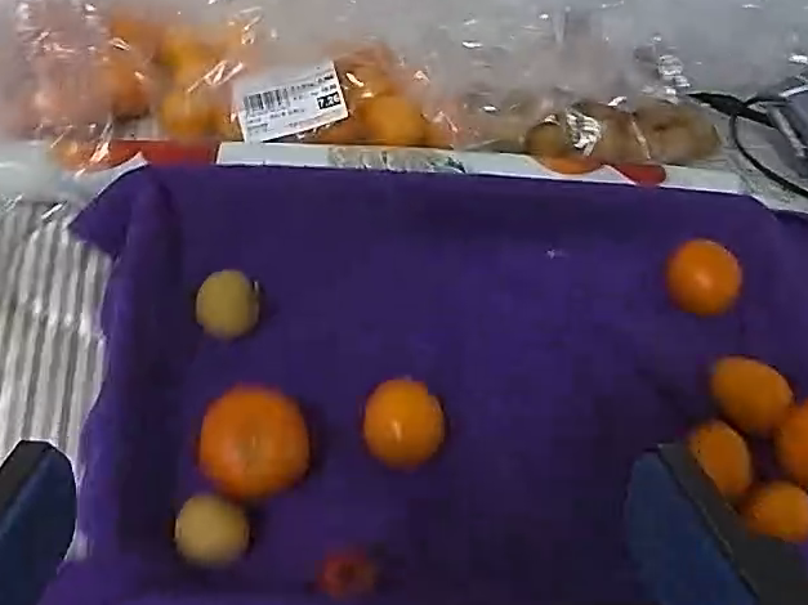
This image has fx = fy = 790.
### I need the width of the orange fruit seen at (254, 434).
It's about 40 mm across.

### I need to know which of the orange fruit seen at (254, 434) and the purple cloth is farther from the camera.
The purple cloth is deeper.

